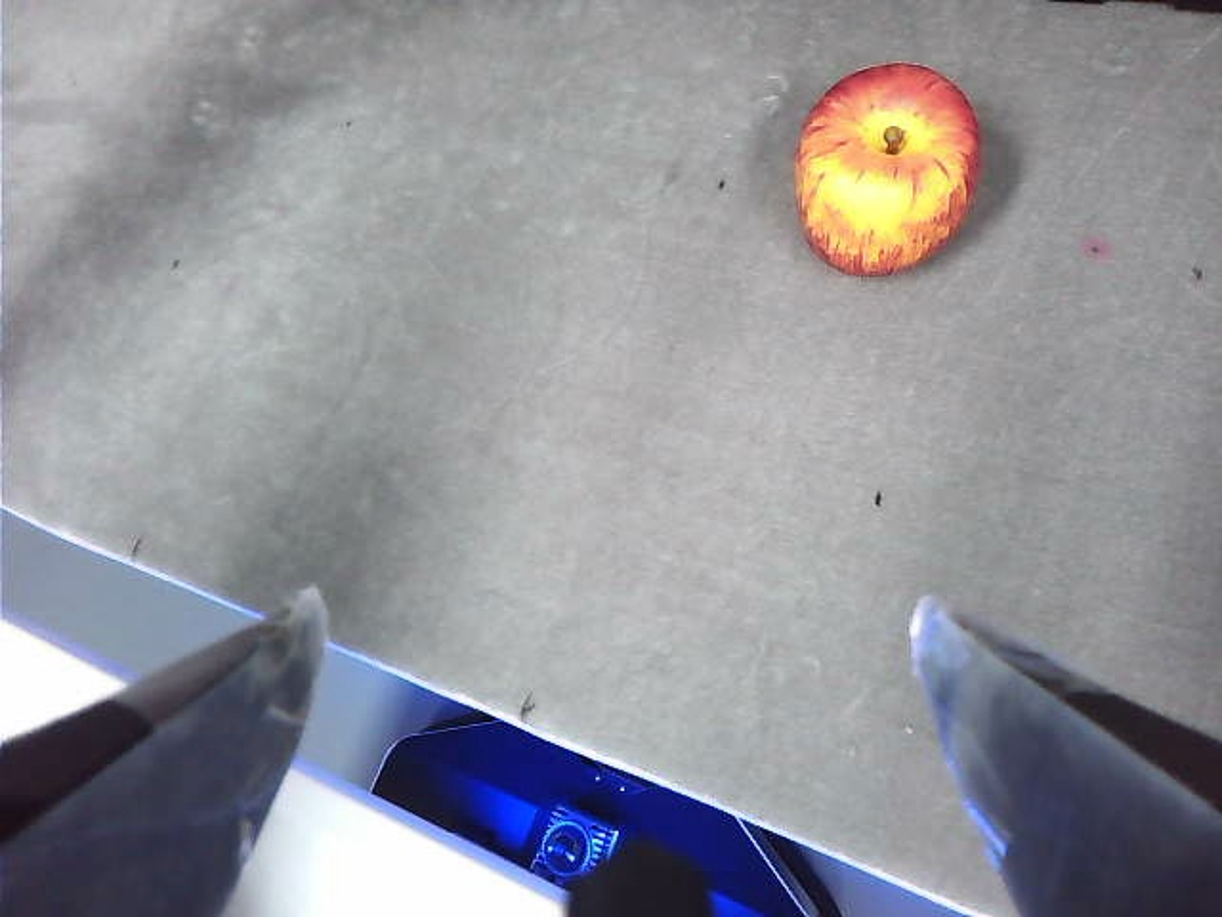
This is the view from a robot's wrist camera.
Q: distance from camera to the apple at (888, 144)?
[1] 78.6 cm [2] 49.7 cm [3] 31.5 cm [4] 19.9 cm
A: 3
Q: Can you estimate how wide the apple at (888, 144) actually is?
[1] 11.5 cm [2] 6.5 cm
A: 2
